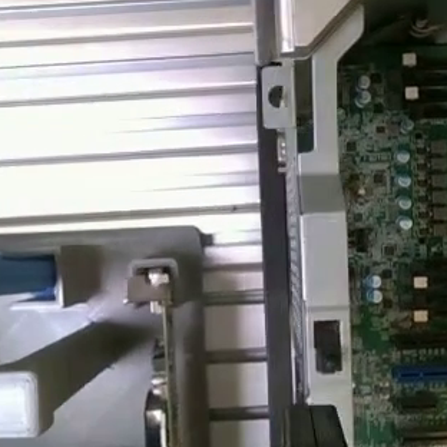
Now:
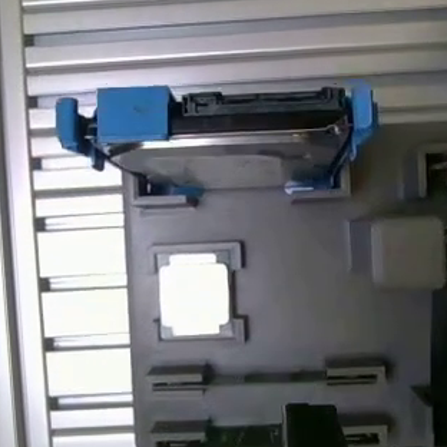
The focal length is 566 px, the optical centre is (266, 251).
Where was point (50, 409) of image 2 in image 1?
out of view
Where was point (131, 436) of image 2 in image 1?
out of view
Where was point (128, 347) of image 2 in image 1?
out of view
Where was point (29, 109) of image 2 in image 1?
out of view
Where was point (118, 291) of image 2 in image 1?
out of view
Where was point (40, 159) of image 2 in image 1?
out of view
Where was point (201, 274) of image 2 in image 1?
out of view
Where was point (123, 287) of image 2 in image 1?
out of view
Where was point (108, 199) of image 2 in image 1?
out of view
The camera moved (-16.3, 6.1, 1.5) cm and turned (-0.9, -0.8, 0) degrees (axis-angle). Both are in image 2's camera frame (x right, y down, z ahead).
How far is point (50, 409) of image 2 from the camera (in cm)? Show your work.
Same point in image 1: out of view, so can't triangulate
Depth by eye ≈ 37.5 cm
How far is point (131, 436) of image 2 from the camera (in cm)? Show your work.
Same point in image 1: out of view, so can't triangulate
Depth by eye ≈ 37.3 cm
